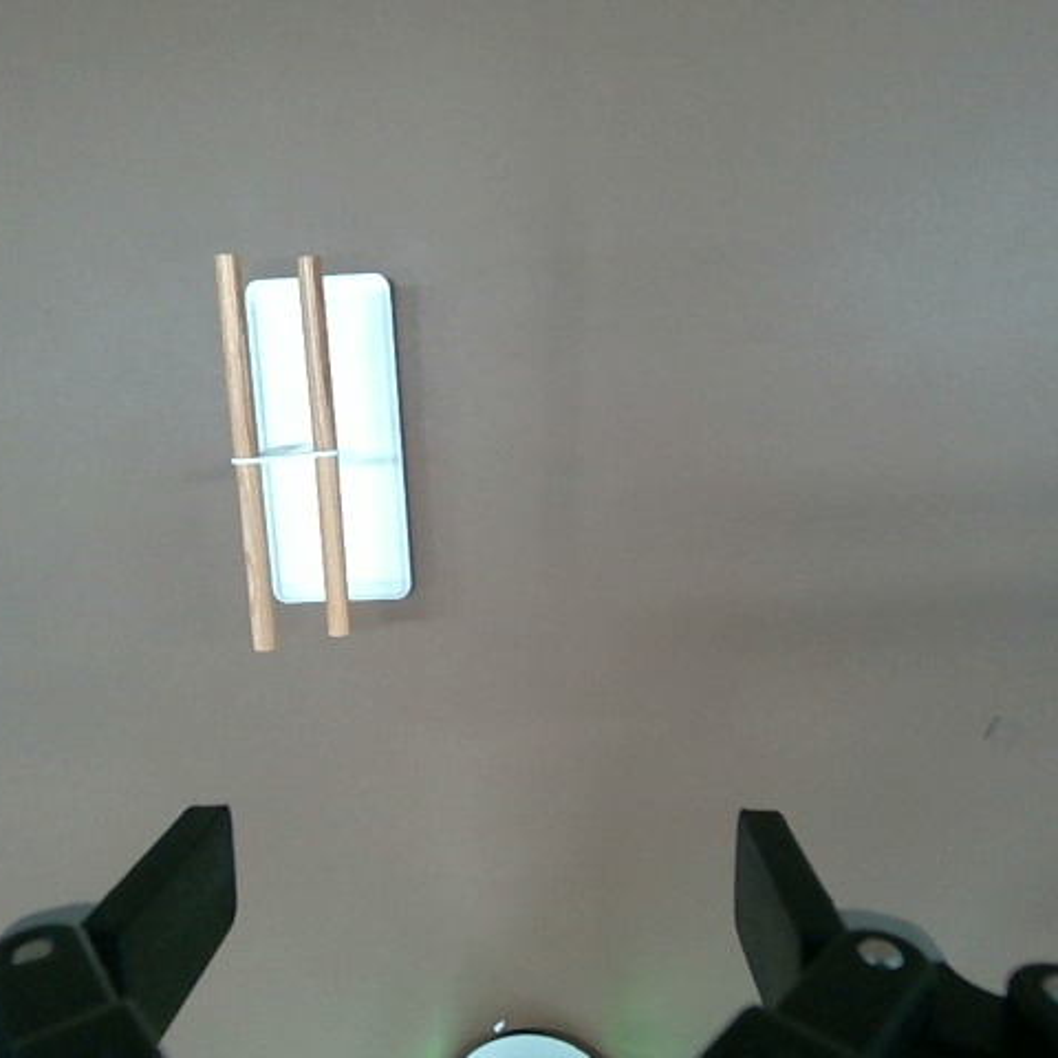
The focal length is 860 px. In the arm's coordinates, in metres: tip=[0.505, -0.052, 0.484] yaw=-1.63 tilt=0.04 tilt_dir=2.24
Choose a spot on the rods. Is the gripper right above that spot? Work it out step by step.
Rods: pixel (241, 452)
Spot straight below the gripper: (546, 544)
Error right in the image ≈ -0.185 m
Error up in the image ≈ 0.075 m
Image right, in the arm's axes = (cos(yaw), sin(yaw)) = (cos(-1.63), sin(-1.63)) = (-0.059, -0.998)
Image up, in the arm's axes = (-sin(yaw), cos(yaw)) = (0.998, -0.059)
Move = error right × image right + error up × image up = -0.185 × (-0.059, -0.998) + 0.075 × (0.998, -0.059) = (0.086, 0.180) m
Target = tip + move = (0.505, -0.052) + (0.086, 0.180) = (0.591, 0.128) m
Distance to move = √(0.086² + 0.180²) = 0.199 m
Lined up (within 0.02 m)? 0.199 ≥ 0.02, so no
